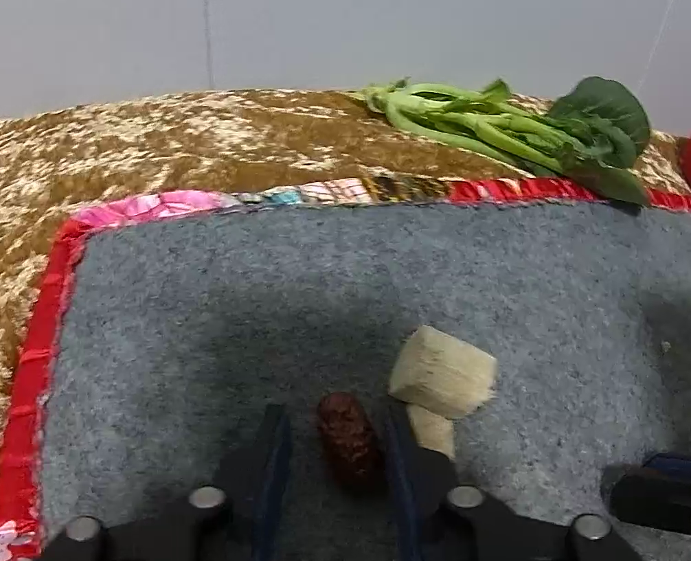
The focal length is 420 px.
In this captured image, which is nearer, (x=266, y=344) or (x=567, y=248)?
(x=266, y=344)

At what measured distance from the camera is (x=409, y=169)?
21.8 cm

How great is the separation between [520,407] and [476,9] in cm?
26.8

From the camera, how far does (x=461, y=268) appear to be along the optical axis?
170mm

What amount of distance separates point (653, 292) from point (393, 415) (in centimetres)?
16.6

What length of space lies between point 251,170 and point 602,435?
0.627 feet

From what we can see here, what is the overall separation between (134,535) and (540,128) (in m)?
0.26

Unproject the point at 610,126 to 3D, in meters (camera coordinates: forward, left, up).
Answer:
(0.199, -0.153, 0.092)

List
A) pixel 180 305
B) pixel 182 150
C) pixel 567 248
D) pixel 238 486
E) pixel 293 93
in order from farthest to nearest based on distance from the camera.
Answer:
1. pixel 293 93
2. pixel 182 150
3. pixel 567 248
4. pixel 180 305
5. pixel 238 486

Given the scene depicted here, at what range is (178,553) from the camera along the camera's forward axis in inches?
2.39

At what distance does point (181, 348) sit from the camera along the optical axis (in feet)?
0.42

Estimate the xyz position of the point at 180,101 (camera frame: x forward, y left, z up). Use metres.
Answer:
(0.240, 0.104, 0.116)

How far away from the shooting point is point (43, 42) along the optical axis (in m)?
0.20

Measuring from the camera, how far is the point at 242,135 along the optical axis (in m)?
0.22

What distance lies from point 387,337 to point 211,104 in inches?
7.49

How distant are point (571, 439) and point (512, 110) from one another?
196mm

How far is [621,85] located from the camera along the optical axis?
0.20 metres

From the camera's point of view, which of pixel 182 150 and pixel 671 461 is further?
pixel 182 150

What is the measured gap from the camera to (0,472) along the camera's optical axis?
87 mm

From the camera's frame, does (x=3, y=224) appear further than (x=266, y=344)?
Yes

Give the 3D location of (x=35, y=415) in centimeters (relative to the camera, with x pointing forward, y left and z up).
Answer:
(10.3, 9.8, -4.1)

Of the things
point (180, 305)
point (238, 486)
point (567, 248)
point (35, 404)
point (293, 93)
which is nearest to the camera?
point (238, 486)

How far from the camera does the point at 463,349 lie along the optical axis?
0.407 ft
